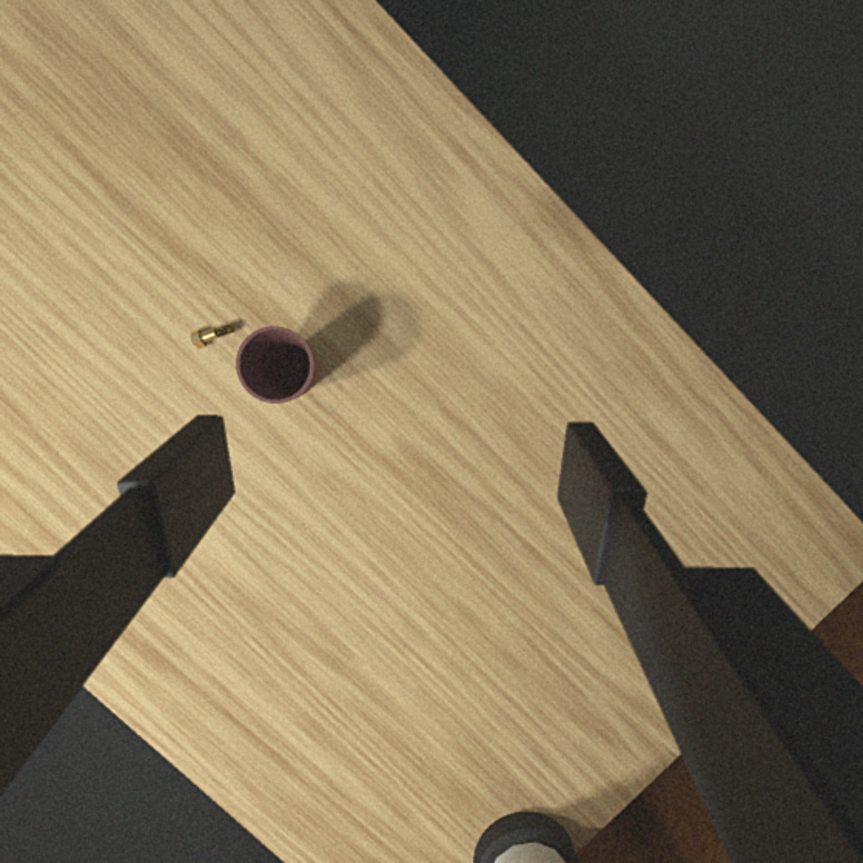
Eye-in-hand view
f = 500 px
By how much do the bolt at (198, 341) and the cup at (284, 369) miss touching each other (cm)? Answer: 4
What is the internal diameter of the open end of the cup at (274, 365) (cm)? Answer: 5
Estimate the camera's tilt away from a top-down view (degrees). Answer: 5
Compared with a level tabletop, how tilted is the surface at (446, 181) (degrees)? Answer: 0
